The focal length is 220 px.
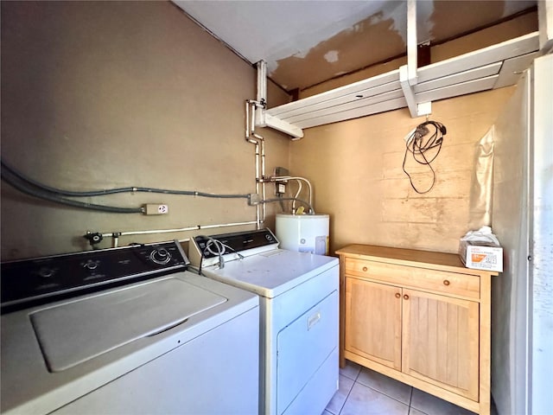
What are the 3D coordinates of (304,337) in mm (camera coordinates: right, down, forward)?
(146, 676, 1129)

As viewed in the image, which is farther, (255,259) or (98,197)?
(255,259)

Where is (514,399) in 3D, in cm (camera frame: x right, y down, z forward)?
(113, 91, 103)

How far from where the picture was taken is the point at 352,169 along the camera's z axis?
2.09m

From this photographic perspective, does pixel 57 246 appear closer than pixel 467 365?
Yes

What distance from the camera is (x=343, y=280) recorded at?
168 cm

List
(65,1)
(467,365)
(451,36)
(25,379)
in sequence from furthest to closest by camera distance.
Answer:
(451,36) → (467,365) → (65,1) → (25,379)

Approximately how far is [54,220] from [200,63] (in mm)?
1304

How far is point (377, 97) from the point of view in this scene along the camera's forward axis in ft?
5.37

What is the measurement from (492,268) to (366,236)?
0.89 meters

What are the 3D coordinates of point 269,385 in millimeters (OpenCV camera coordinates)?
(-32, 772, 944)

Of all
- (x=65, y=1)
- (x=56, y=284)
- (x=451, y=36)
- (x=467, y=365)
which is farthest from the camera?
(x=451, y=36)

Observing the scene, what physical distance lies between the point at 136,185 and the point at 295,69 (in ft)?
5.65

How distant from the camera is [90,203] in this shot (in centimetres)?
105

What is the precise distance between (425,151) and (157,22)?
2.09 metres

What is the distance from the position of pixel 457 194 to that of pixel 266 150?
1.60 meters

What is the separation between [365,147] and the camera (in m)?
2.03

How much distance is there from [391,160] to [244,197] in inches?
52.2

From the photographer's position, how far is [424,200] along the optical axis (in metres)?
1.76

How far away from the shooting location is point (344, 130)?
2.13 m

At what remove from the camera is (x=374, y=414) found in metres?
1.35

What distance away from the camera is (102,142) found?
3.61 feet

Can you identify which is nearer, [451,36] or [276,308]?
[276,308]
